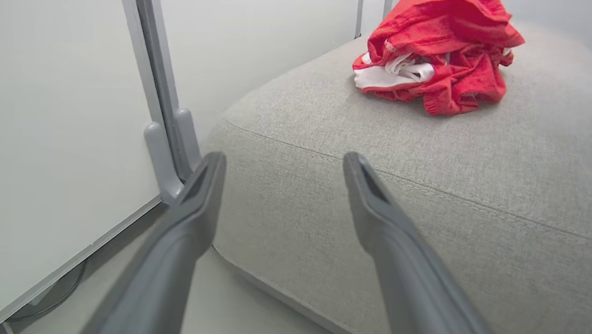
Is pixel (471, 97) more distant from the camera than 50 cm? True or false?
False
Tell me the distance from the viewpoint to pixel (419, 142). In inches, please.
12.1 in
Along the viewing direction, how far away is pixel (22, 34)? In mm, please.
379 mm
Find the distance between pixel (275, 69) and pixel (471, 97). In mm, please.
691 mm
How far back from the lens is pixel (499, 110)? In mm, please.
335 mm
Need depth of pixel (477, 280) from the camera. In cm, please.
26.5 cm
